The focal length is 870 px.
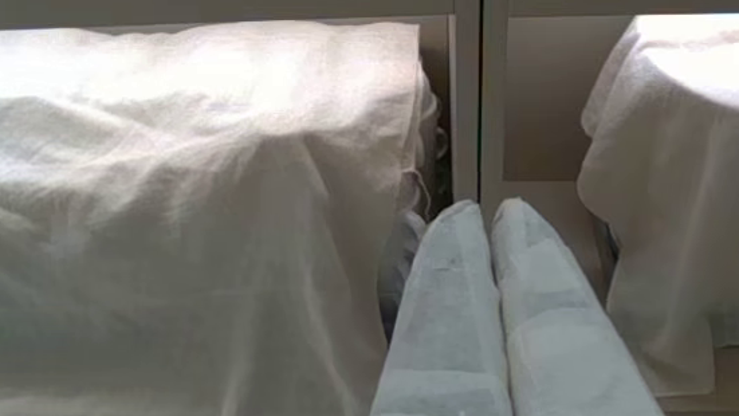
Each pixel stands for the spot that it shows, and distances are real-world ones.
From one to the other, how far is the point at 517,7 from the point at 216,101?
1.207 feet

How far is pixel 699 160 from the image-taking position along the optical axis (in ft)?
2.486

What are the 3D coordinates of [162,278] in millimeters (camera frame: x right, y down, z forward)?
(-190, 67, 816)

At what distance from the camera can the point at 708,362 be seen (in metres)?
0.805

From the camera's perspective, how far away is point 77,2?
55.8cm

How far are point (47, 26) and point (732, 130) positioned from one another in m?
0.534

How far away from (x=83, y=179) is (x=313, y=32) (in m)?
0.272

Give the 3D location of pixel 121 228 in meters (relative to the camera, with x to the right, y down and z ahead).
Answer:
(-0.224, 0.020, 0.805)

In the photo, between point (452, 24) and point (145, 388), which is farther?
point (145, 388)

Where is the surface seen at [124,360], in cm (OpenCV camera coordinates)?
(-23.5, 14.8, 84.4)

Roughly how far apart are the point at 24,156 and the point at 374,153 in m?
0.330

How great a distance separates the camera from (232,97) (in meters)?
0.835

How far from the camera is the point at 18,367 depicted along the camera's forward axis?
0.857 metres

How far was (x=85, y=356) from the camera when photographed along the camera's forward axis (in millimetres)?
849

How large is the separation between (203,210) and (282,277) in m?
0.092

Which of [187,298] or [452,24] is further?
[187,298]

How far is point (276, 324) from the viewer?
2.644ft

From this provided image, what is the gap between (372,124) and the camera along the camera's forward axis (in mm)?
796

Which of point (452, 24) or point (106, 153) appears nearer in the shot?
point (452, 24)

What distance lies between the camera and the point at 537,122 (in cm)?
100.7

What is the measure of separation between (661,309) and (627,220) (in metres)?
0.105
